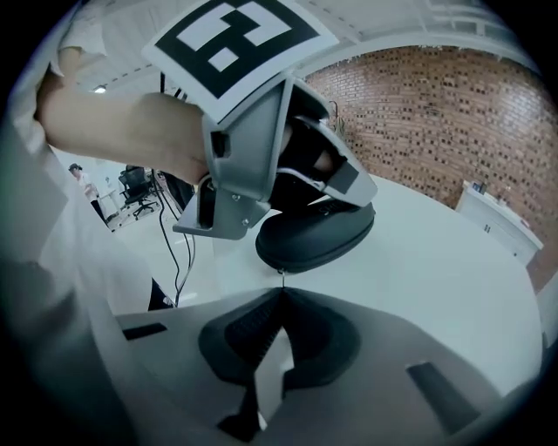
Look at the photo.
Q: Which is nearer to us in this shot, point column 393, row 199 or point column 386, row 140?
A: point column 393, row 199
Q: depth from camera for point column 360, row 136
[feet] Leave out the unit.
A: 5.6
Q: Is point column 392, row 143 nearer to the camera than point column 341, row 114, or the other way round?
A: point column 392, row 143
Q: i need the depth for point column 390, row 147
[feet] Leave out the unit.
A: 4.5
